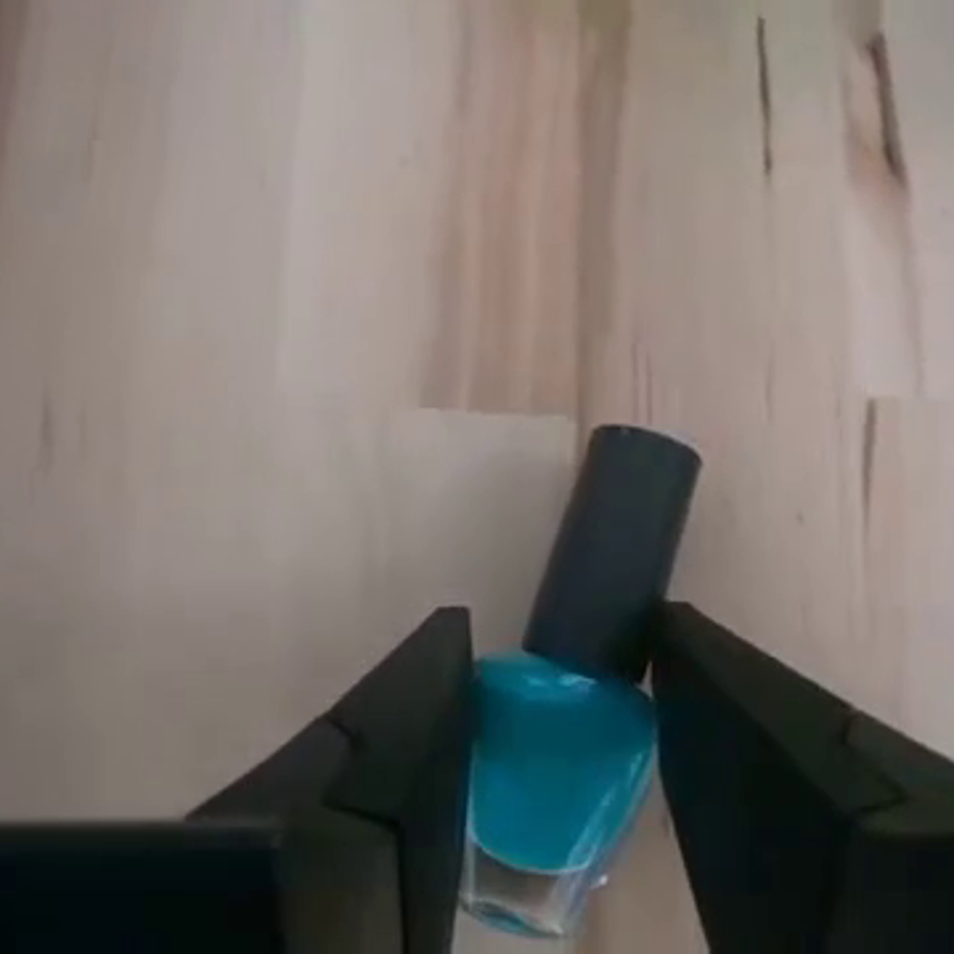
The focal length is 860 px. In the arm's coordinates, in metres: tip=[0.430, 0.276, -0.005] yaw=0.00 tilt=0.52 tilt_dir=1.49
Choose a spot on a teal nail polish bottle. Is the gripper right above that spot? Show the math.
Teal nail polish bottle: at (563, 769)
Going straight down, the gripper lands at: (567, 635)
Error right in the image ≈ -0.003 m
Error up in the image ≈ -0.014 m
Image right, in the arm's axes = (cos(yaw), sin(yaw)) = (cos(0.00), sin(0.00)) = (1.000, 0.000)
Image up, in the arm's axes = (-sin(yaw), cos(yaw)) = (0.000, 1.000)
Move = error right × image right + error up × image up = -0.003 × (1.000, 0.000) + (-0.014) × (0.000, 1.000) = (-0.003, -0.014) m
Target = tip + move = (0.430, 0.276) + (-0.003, -0.014) = (0.427, 0.262) m
Distance to move = √((-0.003)² + (-0.014)²) = 0.014 m
Lined up (within 0.02 m)? 0.014 < 0.02, so yes
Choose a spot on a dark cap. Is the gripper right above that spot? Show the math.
Dark cap: at (610, 544)
Going straight down, the gripper lands at: (567, 635)
Error right in the image ≈ 0.003 m
Error up in the image ≈ 0.010 m
Image right, in the arm's axes = (cos(yaw), sin(yaw)) = (cos(0.00), sin(0.00)) = (1.000, 0.000)
Image up, in the arm's axes = (-sin(yaw), cos(yaw)) = (0.000, 1.000)
Move = error right × image right + error up × image up = 0.003 × (1.000, 0.000) + 0.010 × (0.000, 1.000) = (0.003, 0.010) m
Target = tip + move = (0.430, 0.276) + (0.003, 0.010) = (0.433, 0.286) m
Distance to move = √(0.003² + 0.010²) = 0.010 m
Lined up (within 0.02 m)? 0.010 < 0.02, so yes
